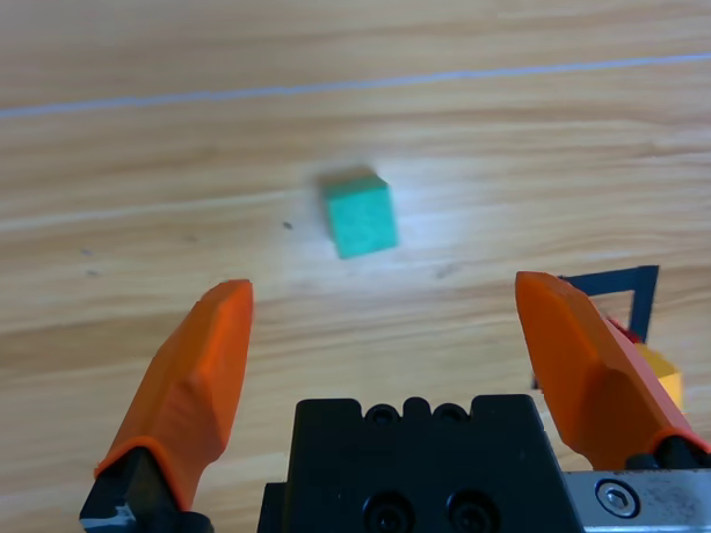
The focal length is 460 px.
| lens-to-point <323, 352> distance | 35.6cm |
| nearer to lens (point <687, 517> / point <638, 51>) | Point <687, 517> |
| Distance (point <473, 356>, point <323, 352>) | 12.4cm |
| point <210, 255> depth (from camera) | 32.0cm |
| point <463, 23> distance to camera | 29.0cm |
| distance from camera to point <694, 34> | 30.9cm |
